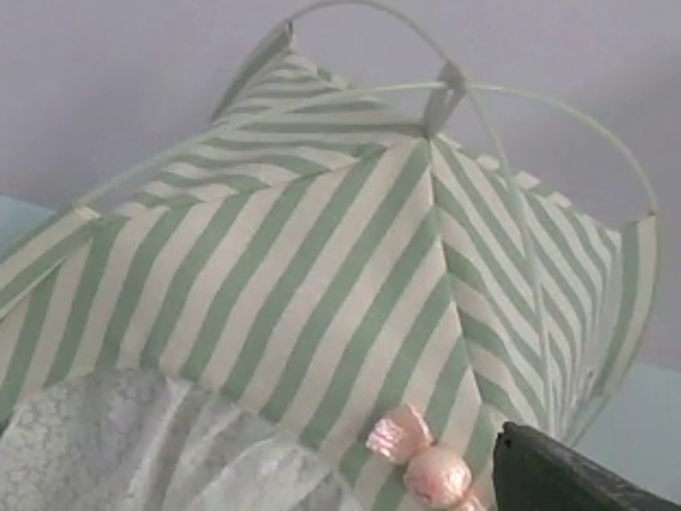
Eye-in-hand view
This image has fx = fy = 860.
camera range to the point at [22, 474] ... 35.0 cm
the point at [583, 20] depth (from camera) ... 64.8 cm
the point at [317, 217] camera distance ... 33.1 cm
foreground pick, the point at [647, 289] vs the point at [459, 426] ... The point at [459, 426]
